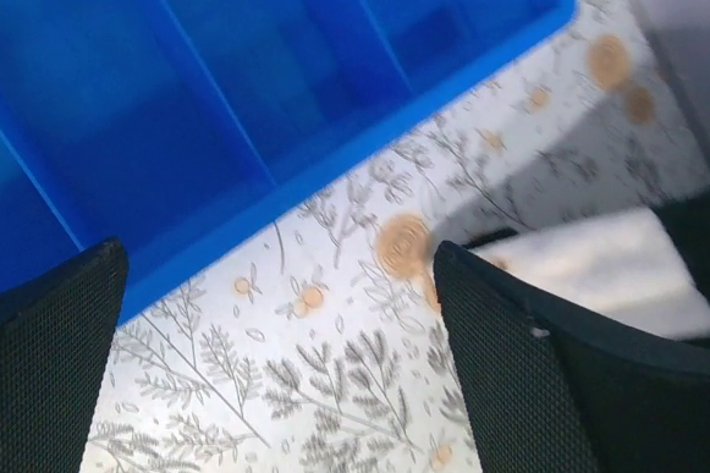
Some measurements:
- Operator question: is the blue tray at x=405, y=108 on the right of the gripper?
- yep
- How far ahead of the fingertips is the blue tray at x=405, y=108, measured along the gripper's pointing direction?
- 9.2 centimetres from the fingertips.
